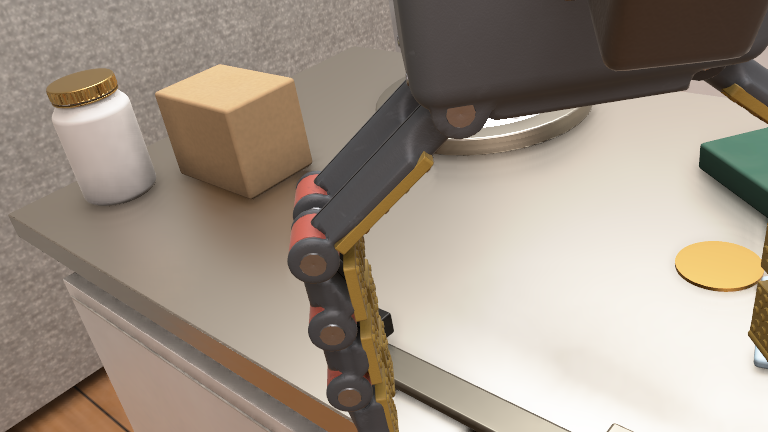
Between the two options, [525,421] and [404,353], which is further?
[404,353]

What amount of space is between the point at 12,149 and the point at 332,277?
1.467 m

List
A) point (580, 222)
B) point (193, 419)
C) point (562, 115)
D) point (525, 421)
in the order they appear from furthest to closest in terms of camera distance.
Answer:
point (562, 115)
point (193, 419)
point (580, 222)
point (525, 421)

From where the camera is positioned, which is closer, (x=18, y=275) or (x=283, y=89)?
(x=283, y=89)

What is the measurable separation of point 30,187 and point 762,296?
153.8cm

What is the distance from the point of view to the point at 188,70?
1.727 metres

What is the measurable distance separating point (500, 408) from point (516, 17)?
12.62 inches

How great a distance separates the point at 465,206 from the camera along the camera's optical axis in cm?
66.9

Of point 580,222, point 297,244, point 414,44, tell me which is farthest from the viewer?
point 580,222

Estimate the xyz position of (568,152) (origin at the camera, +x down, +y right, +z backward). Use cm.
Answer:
(-6.3, 18.4, -72.7)

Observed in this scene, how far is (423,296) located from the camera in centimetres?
56.4

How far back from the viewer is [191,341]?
1.961 ft

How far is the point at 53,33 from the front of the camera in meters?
1.478

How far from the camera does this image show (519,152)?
2.440 feet

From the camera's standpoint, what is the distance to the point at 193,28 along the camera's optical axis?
1709mm

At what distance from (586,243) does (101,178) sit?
494mm

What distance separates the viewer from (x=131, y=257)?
0.684 m

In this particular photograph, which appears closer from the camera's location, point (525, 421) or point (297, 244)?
point (297, 244)

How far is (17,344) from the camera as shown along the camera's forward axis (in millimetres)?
1583

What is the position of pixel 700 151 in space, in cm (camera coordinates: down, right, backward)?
(-5.8, 28.3, -65.2)

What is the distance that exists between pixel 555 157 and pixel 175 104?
1.281ft

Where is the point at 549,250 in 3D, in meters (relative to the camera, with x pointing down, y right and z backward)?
(0.028, 0.134, -0.590)

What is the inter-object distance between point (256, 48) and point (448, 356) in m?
1.498
